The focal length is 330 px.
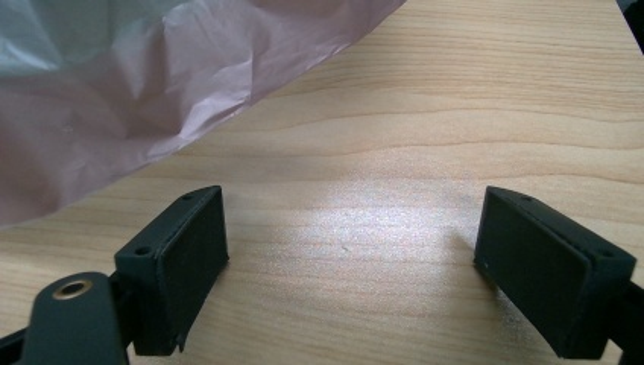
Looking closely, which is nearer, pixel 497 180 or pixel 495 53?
pixel 497 180

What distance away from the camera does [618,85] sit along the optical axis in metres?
0.142

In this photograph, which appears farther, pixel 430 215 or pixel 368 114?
pixel 368 114

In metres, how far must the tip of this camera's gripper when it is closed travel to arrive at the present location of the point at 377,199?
0.012

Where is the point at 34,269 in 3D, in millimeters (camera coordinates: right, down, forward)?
(-93, 28, 106)

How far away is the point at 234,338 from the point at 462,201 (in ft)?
0.284

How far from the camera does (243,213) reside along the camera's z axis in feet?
0.375

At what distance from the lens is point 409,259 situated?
0.106 meters

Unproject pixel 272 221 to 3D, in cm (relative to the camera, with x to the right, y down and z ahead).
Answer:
(-1.7, 1.3, 11.3)

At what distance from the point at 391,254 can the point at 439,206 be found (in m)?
0.025

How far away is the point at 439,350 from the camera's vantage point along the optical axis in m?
0.094

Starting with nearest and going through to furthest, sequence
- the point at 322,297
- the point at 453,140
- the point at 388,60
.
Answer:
the point at 322,297 → the point at 453,140 → the point at 388,60

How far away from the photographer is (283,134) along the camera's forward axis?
130 mm

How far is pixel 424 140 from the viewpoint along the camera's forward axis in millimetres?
128

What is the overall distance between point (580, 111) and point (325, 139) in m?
0.107

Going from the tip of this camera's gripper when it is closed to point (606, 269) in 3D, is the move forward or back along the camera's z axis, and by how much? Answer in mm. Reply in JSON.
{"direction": "back", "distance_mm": 55}

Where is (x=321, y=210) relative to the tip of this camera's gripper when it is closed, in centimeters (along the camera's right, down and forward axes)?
(-0.9, 0.3, 0.2)

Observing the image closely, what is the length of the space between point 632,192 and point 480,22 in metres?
0.100

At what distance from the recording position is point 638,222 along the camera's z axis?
112 millimetres

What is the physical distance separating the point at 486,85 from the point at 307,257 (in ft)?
0.350

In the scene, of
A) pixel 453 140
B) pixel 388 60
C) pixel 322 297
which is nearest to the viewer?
pixel 322 297

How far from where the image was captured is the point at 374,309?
0.325 feet

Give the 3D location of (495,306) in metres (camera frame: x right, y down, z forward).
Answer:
(0.053, 0.038, 0.099)

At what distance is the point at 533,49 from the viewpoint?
0.503ft

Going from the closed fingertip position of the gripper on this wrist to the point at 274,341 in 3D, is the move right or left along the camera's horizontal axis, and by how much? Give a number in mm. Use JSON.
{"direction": "left", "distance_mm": 22}
